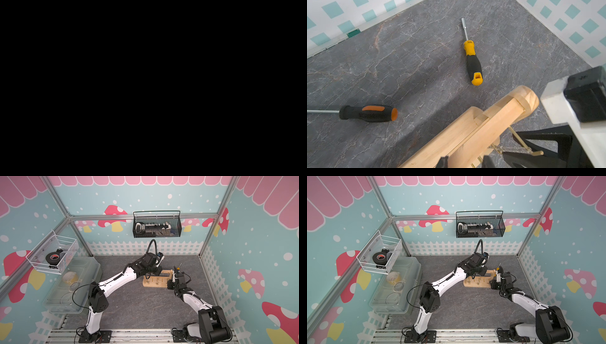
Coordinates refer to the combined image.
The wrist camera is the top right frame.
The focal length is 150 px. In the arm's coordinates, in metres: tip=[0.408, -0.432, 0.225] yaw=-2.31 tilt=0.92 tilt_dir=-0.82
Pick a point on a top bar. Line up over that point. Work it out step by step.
Top bar: at (457, 135)
Spot straight below the gripper: (460, 165)
Gap right in the image ≈ 0.008 m (measured parallel to the ground, though from here the point appears left of the landing spot)
Gap up in the image ≈ 0.043 m
Image right, in the arm's axes = (cos(yaw), sin(yaw)) = (cos(-2.31), sin(-2.31)) = (-0.674, -0.739)
Image up, in the arm's axes = (-sin(yaw), cos(yaw)) = (0.739, -0.674)
Move = gap right × image right + gap up × image up = 0.008 × (-0.674, -0.739) + 0.043 × (0.739, -0.674) = (0.026, -0.035) m
Goal = tip + move = (0.408, -0.432) + (0.026, -0.035) = (0.434, -0.467) m
Distance to move = √(0.026² + (-0.035)²) = 0.044 m
Lined up before the move (within 0.02 m)? 0.044 ≥ 0.02, so no
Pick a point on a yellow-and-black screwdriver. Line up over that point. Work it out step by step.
Yellow-and-black screwdriver: at (472, 63)
Spot straight below the gripper: (460, 165)
Gap right in the image ≈ 0.041 m
Gap up in the image ≈ 0.189 m
Image right, in the arm's axes = (cos(yaw), sin(yaw)) = (cos(-2.31), sin(-2.31)) = (-0.674, -0.739)
Image up, in the arm's axes = (-sin(yaw), cos(yaw)) = (0.739, -0.674)
Move = gap right × image right + gap up × image up = 0.041 × (-0.674, -0.739) + 0.189 × (0.739, -0.674) = (0.112, -0.158) m
Goal = tip + move = (0.408, -0.432) + (0.112, -0.158) = (0.520, -0.590) m
Distance to move = √(0.112² + (-0.158)²) = 0.194 m
Lined up before the move (within 0.02 m)? 0.194 ≥ 0.02, so no
